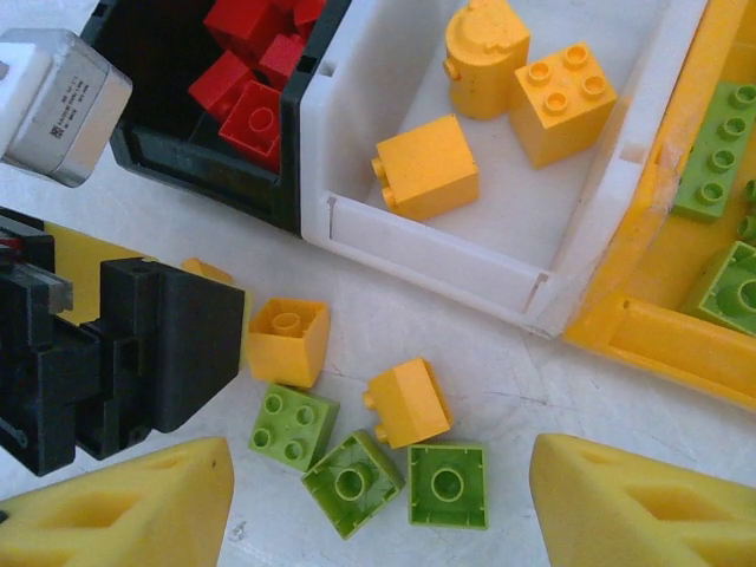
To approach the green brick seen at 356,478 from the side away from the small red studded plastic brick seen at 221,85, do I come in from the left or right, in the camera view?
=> Right.
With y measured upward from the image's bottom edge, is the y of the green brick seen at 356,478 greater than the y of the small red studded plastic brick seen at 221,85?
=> No.
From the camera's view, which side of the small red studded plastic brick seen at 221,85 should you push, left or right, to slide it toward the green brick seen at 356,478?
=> Left.
